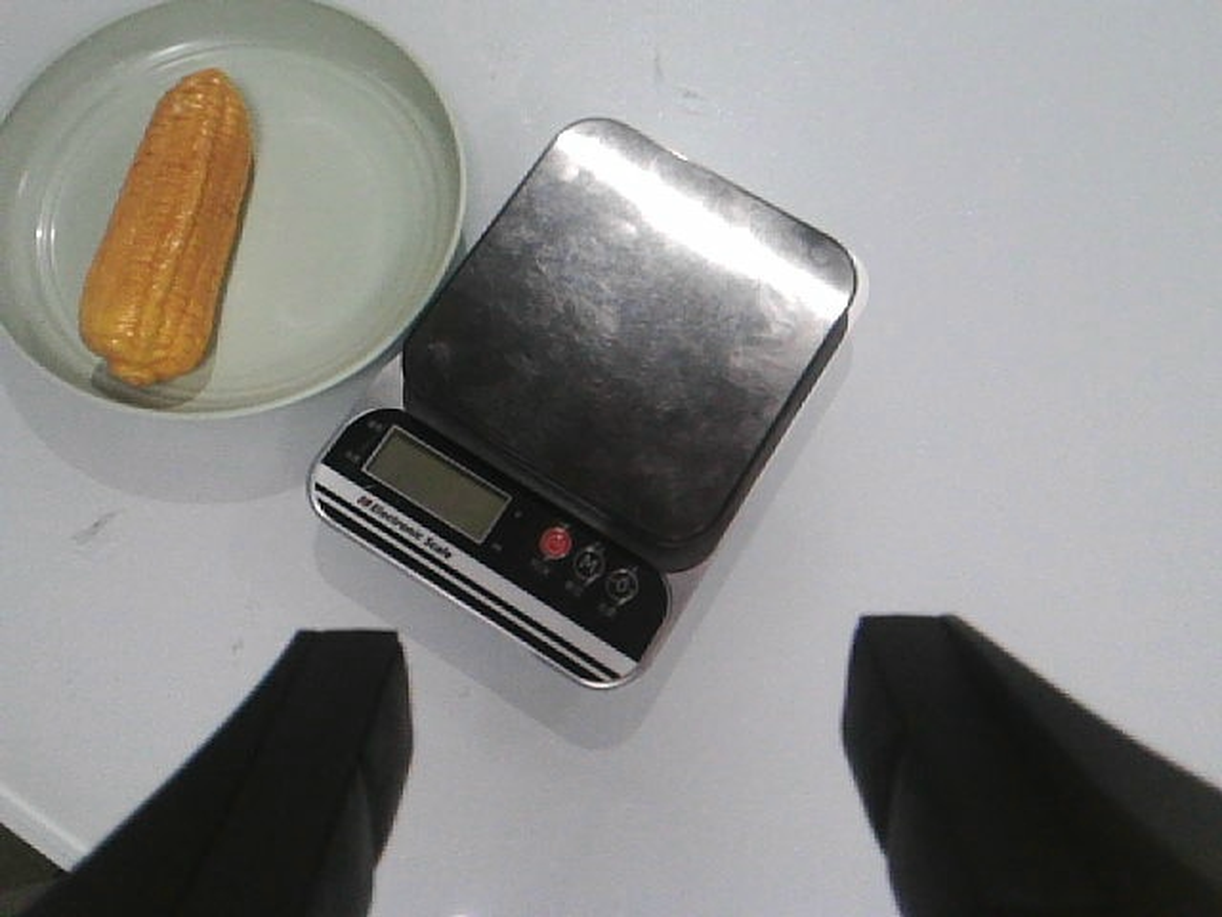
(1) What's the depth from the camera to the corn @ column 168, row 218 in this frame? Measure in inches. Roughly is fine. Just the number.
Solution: 14
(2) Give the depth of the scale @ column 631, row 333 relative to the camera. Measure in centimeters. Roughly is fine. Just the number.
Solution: 35
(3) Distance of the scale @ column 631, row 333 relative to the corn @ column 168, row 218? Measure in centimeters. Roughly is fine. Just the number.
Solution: 18
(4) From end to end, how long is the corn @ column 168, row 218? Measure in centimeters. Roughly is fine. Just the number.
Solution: 13
